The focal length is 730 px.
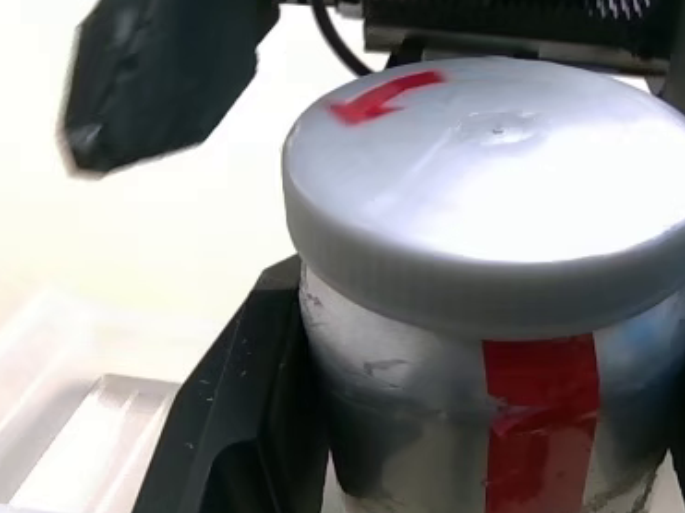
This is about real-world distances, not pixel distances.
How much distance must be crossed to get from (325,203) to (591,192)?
33mm

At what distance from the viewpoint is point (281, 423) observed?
0.097 m

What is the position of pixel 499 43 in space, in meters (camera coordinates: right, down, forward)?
(0.034, -0.046, 0.153)

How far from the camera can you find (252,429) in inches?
3.61

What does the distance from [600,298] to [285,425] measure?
44 mm

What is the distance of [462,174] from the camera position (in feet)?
0.305

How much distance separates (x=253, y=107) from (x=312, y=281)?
411 mm

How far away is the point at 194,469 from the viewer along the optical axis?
3.46 inches

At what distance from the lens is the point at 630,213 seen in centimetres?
8.4

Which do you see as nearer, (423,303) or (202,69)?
(423,303)

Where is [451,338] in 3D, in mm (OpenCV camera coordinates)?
(13, 10, 86)

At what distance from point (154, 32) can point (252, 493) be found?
0.063 meters

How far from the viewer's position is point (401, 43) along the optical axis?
0.525 ft

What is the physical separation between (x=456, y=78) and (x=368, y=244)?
4.5 cm

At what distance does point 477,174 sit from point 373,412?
0.034 metres

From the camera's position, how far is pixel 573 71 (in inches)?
4.51

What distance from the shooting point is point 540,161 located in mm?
94

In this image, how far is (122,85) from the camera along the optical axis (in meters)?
0.098

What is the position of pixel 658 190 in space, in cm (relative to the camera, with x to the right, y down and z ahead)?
(3.9, -0.8, 8.6)
